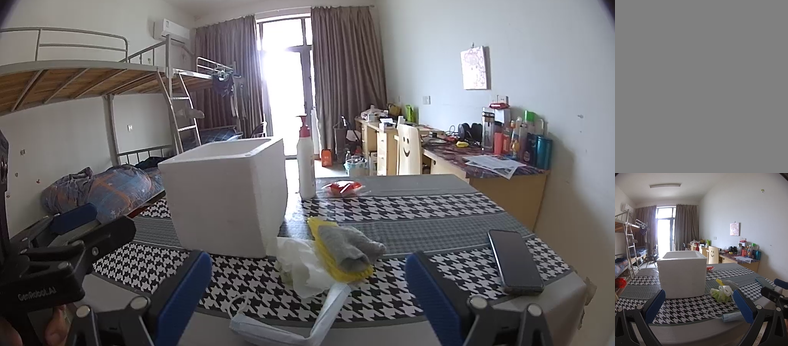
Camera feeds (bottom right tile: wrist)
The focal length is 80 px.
the mask at pixel (730,317) distance to camera (m): 0.175
point (661,328) depth from viewpoint (m): 0.146
distant one of point (747,318), point (646,258): point (646,258)
point-to-point distance the mask at pixel (730,317)–point (646,258) (m): 3.712
